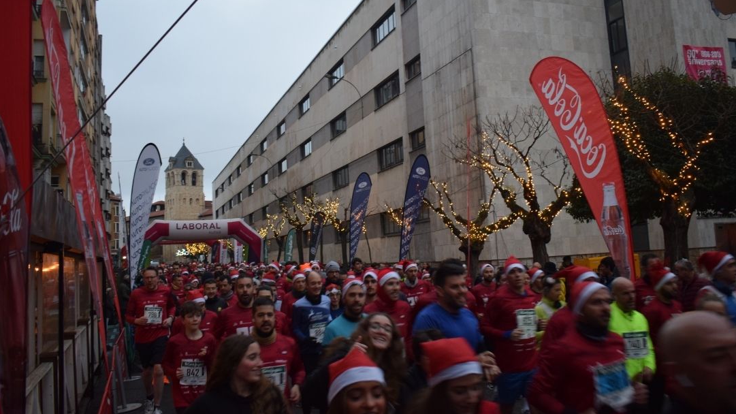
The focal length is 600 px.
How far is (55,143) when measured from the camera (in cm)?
2740

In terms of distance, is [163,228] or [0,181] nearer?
[0,181]

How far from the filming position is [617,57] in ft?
92.8

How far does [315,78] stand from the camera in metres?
47.0

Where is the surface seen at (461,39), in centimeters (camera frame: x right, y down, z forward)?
(416, -742, 2646)

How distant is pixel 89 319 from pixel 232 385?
1043 centimetres

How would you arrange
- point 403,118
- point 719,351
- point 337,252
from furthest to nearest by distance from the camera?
point 337,252, point 403,118, point 719,351

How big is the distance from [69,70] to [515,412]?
671 centimetres

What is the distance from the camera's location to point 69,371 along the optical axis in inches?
348

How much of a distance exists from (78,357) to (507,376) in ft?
24.8

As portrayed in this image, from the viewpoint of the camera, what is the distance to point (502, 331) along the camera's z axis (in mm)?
6419

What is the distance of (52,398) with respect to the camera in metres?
7.37

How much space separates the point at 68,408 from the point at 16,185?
735 centimetres

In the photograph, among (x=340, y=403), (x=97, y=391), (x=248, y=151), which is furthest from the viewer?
(x=248, y=151)

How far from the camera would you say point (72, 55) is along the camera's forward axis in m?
33.9

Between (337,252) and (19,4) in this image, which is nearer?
(19,4)

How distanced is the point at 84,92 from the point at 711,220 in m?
36.5

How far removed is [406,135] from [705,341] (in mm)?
29587

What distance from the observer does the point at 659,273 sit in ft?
22.0

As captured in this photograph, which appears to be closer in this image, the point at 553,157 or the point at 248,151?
the point at 553,157

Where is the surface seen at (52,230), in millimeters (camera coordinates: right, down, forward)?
(-3696, 275, 7081)

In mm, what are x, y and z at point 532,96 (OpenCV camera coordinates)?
(7277, -4907, 26502)

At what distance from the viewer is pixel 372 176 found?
35332 millimetres
